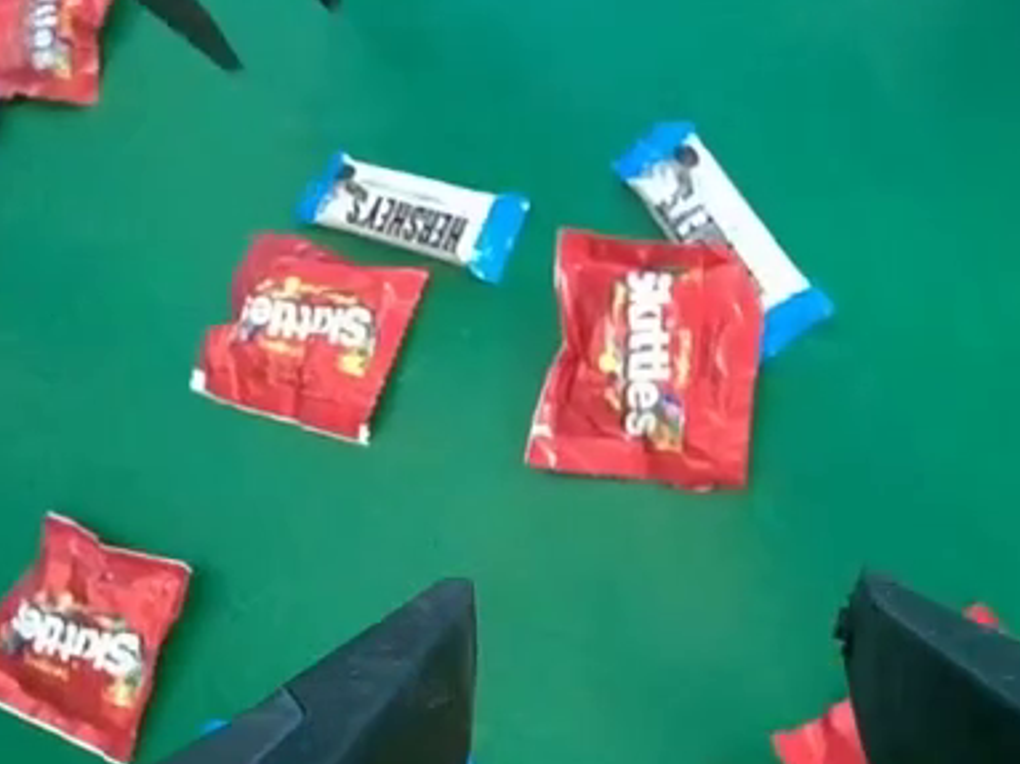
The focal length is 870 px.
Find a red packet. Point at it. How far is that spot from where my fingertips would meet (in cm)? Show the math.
Where the fingertips would meet: pixel (670, 611), depth ≈ 10.9 cm
Red packet: pixel (67, 648), depth ≈ 30.8 cm
Ahead = object depth − fingertip depth = 30.8 − 10.9 = 19.9 cm
Right of the fingertips ≈ -19.7 cm
Down from the fingertips ≈ 4.8 cm
Straight-line distance = √(ahead² + right² + down²) = √(19.9² + (-19.7)² + 4.8²) = 28.4 cm
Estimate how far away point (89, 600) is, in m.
0.31
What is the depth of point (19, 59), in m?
0.39
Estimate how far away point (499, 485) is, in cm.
29.6
